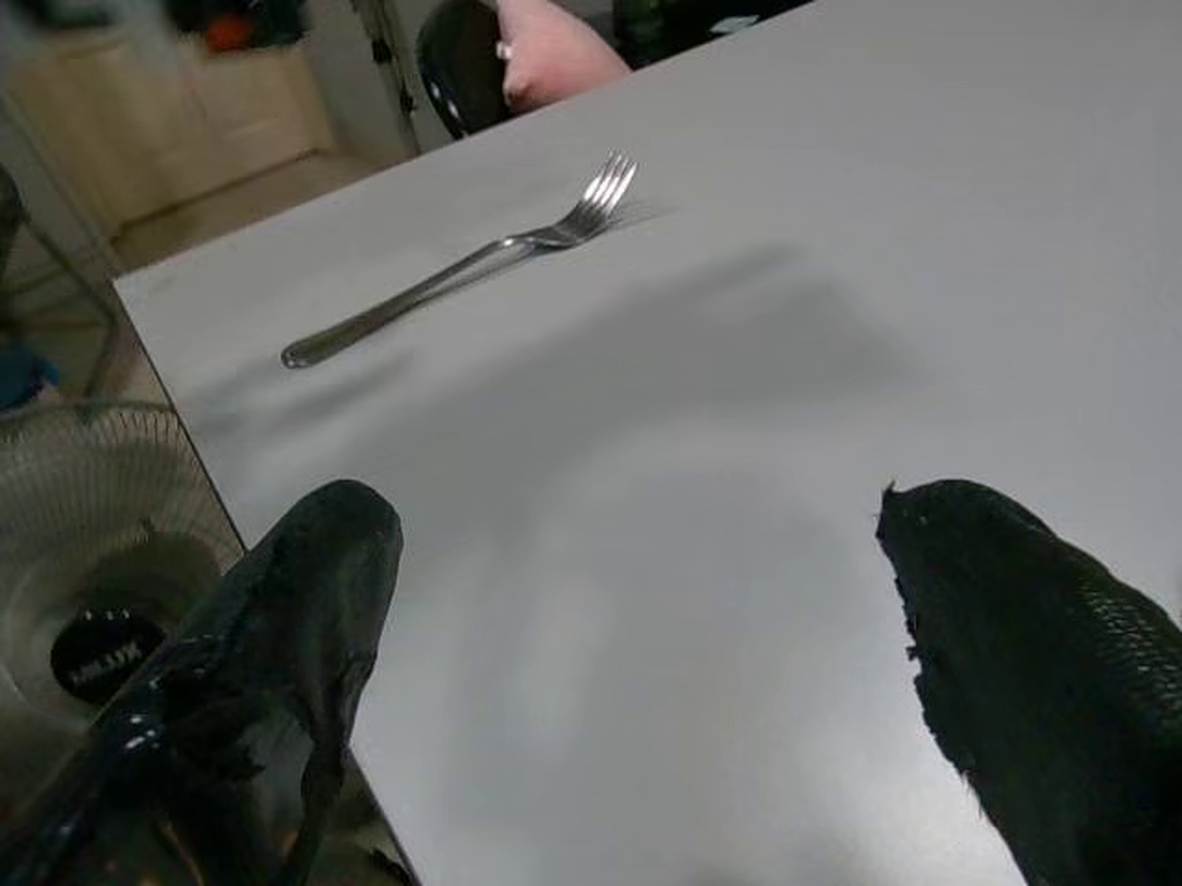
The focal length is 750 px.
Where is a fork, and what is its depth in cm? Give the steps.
Pixel: (462, 268)
Edge pixels: (319, 363), (632, 179)
Size in pixels = sqrt((632 - 319)**2 + (363 - 179)**2) = 363 px
Physical size ~ 20.5 cm
Depth = focal length * physical size / size in pixels = 750 * 20.5 / 363 = 42.4 cm
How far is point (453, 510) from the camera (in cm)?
28.7
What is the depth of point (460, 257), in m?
0.42
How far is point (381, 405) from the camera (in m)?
0.34
